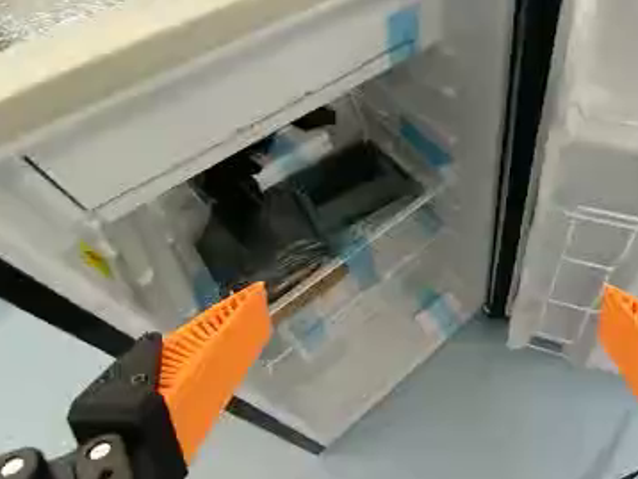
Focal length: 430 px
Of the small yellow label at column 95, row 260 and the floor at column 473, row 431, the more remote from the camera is the floor.
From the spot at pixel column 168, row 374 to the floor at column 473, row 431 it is 79.3 centimeters.
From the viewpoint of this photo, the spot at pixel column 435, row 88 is 54.0 centimeters away.
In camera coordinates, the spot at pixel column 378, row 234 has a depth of 68.4 centimeters.
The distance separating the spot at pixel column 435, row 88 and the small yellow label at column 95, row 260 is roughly 41.4 centimeters.
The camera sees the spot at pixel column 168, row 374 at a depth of 14.5 centimeters.
